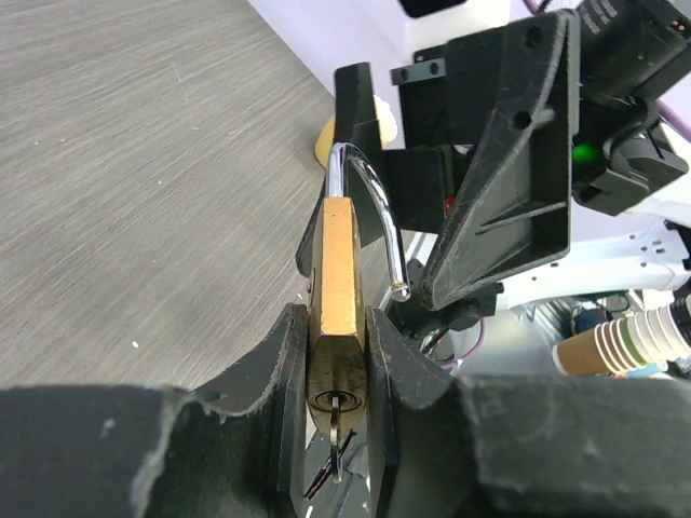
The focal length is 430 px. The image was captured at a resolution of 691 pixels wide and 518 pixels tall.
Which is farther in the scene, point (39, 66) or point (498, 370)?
point (498, 370)

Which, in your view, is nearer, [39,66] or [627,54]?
[627,54]

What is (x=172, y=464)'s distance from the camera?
0.03 meters

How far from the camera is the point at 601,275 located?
449mm

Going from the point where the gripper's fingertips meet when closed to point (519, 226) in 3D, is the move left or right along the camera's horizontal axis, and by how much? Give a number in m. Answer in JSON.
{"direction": "right", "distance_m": 0.079}

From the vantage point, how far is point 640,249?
440 mm

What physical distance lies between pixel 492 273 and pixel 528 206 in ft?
0.11

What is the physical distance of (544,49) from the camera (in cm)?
16.0

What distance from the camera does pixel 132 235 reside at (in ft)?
1.31

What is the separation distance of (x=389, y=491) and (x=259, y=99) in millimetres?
598

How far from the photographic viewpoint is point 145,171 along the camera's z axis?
1.424 ft

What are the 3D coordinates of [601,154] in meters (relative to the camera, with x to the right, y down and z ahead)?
(0.140, -0.058, 0.230)

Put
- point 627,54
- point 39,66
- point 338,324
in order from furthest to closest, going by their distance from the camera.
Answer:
point 39,66
point 627,54
point 338,324

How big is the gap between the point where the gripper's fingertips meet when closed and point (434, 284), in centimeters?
3.8

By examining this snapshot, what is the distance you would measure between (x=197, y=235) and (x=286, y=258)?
10.9cm

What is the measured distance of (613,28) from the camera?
0.643 ft

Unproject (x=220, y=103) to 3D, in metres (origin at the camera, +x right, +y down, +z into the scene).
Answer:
(-0.161, -0.203, 0.541)

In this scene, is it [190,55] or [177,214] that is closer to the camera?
[177,214]

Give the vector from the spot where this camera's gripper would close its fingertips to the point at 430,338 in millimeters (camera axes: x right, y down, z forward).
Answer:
(115, 85, 419)

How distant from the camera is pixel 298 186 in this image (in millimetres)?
569

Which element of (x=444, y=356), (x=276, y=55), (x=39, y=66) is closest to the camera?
(x=39, y=66)

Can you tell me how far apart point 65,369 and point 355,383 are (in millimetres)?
305

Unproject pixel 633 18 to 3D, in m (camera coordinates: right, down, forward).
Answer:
(0.130, -0.110, 0.190)

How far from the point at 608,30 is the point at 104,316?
396mm

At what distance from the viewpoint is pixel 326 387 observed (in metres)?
0.12

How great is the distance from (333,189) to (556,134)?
9.8cm

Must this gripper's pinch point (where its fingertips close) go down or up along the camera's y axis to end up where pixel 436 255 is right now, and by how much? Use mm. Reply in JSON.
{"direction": "up", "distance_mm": 21}
